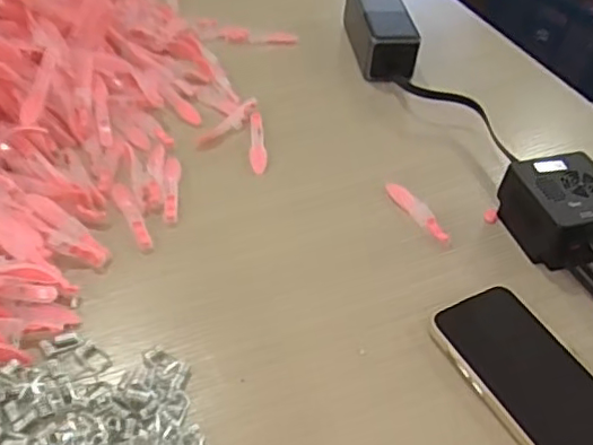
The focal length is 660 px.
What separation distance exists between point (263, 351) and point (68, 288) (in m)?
0.139

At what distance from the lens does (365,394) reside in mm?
417

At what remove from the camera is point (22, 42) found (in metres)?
0.573

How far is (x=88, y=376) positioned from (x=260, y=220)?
180 mm

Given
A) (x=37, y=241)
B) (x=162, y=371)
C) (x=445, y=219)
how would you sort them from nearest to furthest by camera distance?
(x=162, y=371) < (x=37, y=241) < (x=445, y=219)

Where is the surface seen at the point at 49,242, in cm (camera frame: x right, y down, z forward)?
(-17.3, 1.4, 46.7)

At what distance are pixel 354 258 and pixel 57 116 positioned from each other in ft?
0.911

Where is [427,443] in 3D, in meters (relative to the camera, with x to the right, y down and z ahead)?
(0.080, 0.134, 0.399)

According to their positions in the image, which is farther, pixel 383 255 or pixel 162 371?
pixel 383 255

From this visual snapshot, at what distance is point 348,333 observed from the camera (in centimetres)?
45.0

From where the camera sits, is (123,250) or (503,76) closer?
(123,250)

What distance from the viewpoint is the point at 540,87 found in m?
0.711

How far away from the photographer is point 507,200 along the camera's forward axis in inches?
20.53

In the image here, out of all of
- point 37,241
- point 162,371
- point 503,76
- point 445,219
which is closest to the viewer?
point 162,371

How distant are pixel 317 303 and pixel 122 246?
149mm

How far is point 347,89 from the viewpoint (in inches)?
26.55

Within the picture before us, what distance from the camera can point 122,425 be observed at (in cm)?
38.2

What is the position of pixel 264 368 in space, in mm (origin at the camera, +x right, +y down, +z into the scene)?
(-20, 95, 428)

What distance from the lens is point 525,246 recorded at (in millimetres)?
505

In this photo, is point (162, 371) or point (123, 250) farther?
point (123, 250)

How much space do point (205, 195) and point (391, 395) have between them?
0.730 ft

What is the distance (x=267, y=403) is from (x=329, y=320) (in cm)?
7.8

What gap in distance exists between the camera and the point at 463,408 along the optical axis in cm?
41.2
